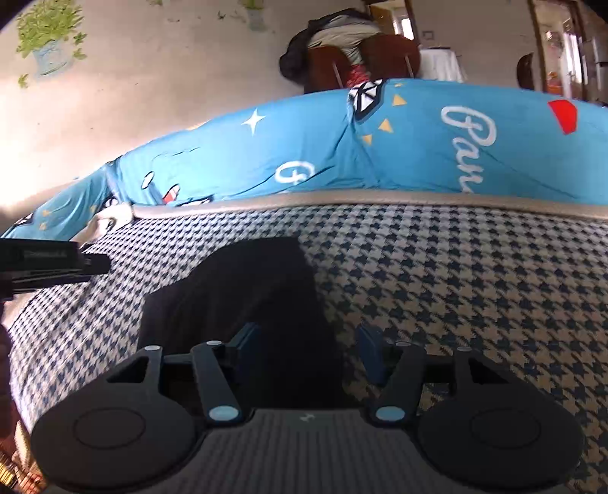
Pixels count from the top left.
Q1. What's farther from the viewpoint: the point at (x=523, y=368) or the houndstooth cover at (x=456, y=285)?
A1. The houndstooth cover at (x=456, y=285)

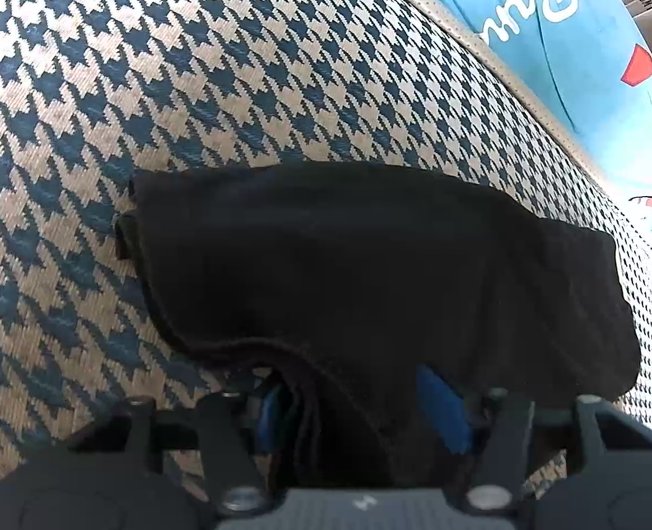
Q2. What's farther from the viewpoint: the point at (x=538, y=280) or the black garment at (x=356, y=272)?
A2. The point at (x=538, y=280)

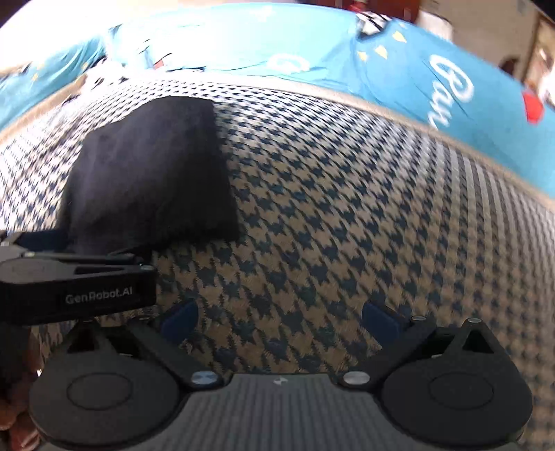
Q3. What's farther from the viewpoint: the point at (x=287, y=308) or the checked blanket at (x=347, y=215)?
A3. The checked blanket at (x=347, y=215)

